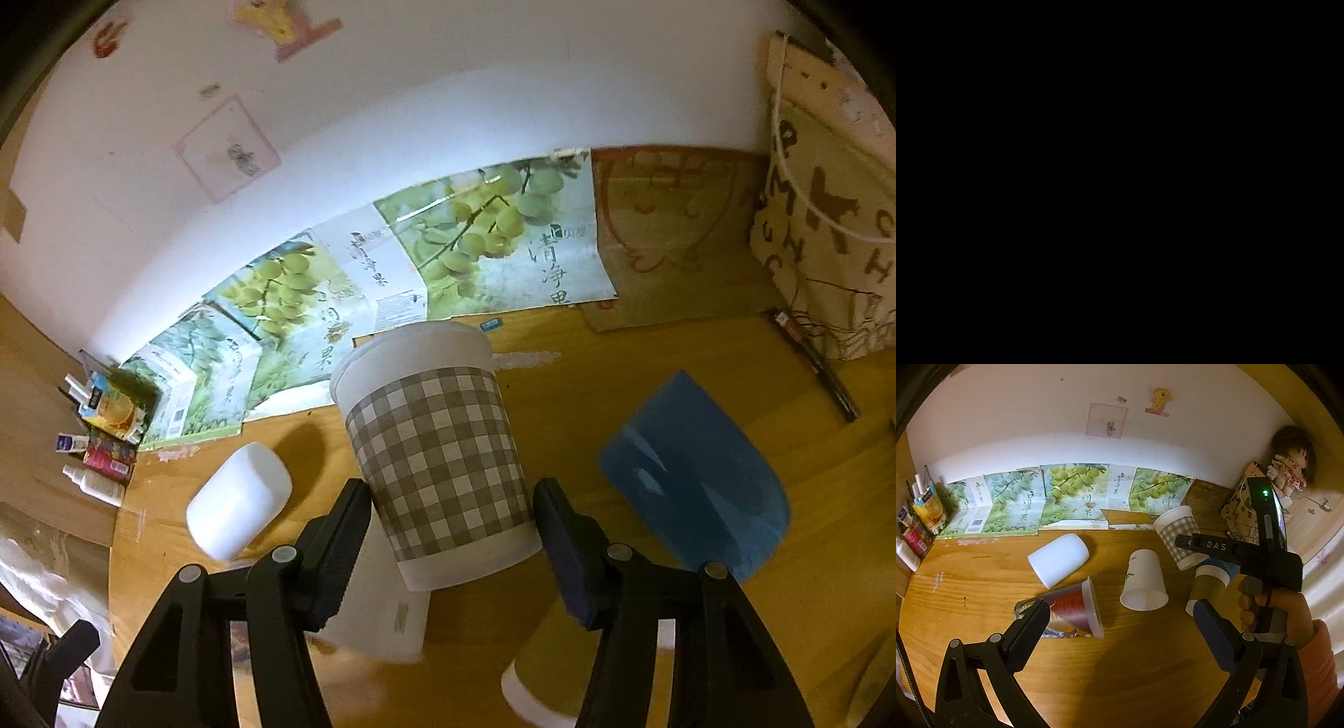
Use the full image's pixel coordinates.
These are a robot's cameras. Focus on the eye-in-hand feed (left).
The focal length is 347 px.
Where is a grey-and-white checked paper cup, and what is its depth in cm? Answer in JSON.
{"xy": [434, 448], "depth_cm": 10.5}
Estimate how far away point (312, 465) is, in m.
0.258
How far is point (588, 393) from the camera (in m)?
0.212
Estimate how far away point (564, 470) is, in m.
0.195
